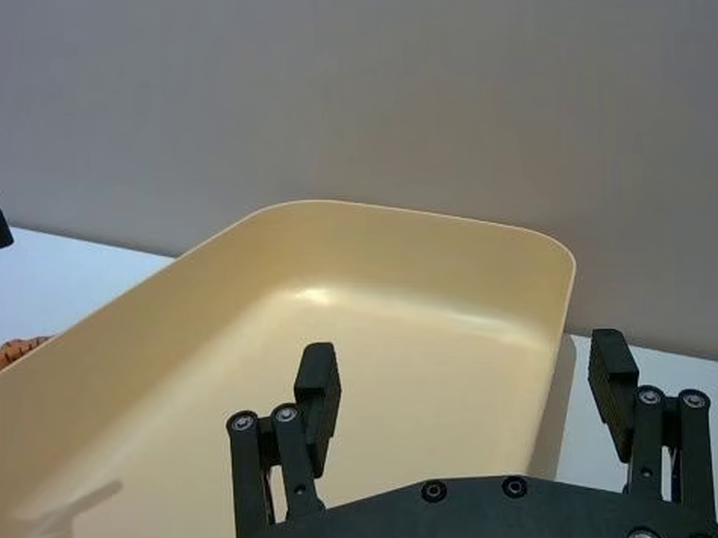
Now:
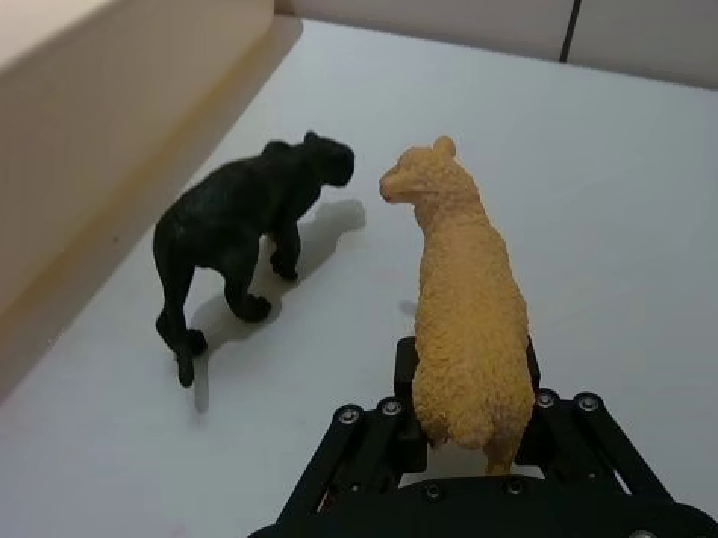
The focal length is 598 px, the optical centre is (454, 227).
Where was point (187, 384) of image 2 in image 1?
out of view
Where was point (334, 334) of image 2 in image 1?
out of view
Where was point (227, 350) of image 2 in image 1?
out of view
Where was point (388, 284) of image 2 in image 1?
out of view
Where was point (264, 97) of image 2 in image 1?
[567, 437]
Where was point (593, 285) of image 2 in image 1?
out of view
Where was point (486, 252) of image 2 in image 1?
out of view
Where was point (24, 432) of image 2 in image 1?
out of view
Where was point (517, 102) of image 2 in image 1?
out of view
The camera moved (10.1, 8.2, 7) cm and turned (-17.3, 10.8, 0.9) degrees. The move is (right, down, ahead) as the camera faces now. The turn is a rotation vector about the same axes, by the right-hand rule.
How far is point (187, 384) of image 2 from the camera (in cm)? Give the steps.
In image 1: out of view, so can't triangulate
Depth ~ 18.3 cm
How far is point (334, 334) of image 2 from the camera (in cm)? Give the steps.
In image 1: out of view, so can't triangulate
Depth ~ 21.1 cm
